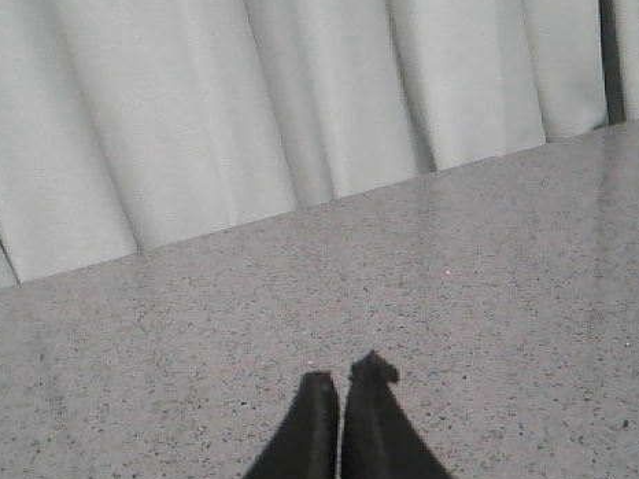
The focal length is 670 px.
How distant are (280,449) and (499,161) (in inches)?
25.28

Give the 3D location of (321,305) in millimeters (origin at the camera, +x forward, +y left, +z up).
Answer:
(501, -2, -49)

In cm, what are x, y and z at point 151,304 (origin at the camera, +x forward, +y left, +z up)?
(54.3, 13.3, -5.1)

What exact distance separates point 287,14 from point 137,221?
23.5 centimetres

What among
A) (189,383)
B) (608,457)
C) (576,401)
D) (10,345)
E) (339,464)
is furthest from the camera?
(10,345)

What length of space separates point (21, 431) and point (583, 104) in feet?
2.087

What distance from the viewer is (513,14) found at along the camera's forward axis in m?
0.642

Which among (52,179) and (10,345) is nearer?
(10,345)

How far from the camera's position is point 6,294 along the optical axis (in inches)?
23.51

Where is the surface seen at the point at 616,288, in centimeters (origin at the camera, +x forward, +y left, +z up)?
(45.7, -20.2, -3.4)

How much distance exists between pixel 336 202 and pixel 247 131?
0.116 metres

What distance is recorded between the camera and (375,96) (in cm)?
64.3

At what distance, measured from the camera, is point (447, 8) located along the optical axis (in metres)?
0.631

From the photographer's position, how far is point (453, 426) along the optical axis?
368 mm

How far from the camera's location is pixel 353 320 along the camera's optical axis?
47.6 cm

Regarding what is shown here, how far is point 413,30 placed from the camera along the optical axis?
647mm

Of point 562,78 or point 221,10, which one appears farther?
point 562,78

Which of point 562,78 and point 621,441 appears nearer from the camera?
point 621,441

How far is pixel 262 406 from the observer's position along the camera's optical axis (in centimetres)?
40.9

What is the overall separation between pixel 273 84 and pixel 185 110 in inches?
3.40

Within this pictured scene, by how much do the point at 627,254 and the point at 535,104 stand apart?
0.252m

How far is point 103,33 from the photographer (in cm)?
56.8

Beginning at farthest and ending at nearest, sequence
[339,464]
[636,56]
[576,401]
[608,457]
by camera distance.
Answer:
[636,56] > [576,401] > [608,457] > [339,464]
